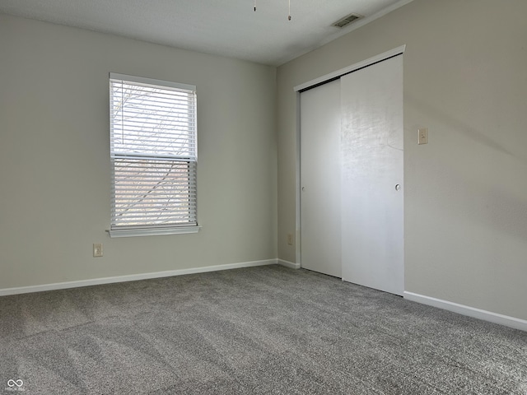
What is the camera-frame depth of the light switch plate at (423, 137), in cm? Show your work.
Edge pixels: (422, 128), (422, 144)
True span across the line of sight ≈ 12.7 cm
Apparent span = 144 − 128 = 16 px
Focal length ≈ 380 px
Distance from the camera = focal length × true span / apparent span = 380 × 12.7 / 16 = 301.6 cm
